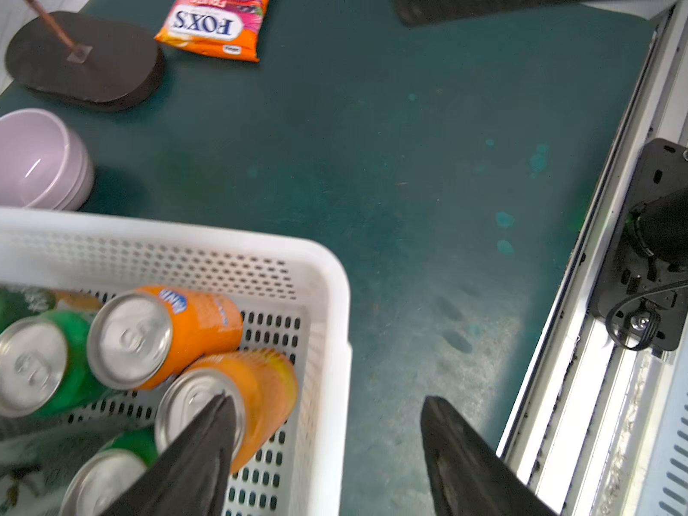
What's the range from the camera to the spot at pixel (60, 266)? (in inches) Answer in a sentence. Answer: Along the camera's viewing axis, the spot at pixel (60, 266) is 8.8 in out.
which of the spot at pixel (422, 205) and the spot at pixel (77, 362) does the camera see from farther away
Answer in a sentence. Answer: Of the spot at pixel (422, 205) and the spot at pixel (77, 362), the more distant from the viewpoint is the spot at pixel (422, 205).
Which of the spot at pixel (14, 361) or the spot at pixel (32, 105) is the shorter distance from the camera? Answer in a sentence. Answer: Of the spot at pixel (14, 361) and the spot at pixel (32, 105), the one in front from the camera's view is the spot at pixel (14, 361).
I need the actual distance from the spot at pixel (369, 60) to the spot at pixel (63, 285), not the on-screen one. (in inches) Answer in a sentence. Answer: The spot at pixel (63, 285) lies at a distance from the spot at pixel (369, 60) of about 15.8 in.
does the spot at pixel (63, 285) exceed 20 in in distance from the camera
Yes or no? Answer: No
Distance of the spot at pixel (369, 60) from the lens? (in inches) Answer in a sentence. Answer: The z-distance from the camera to the spot at pixel (369, 60) is 14.1 in.
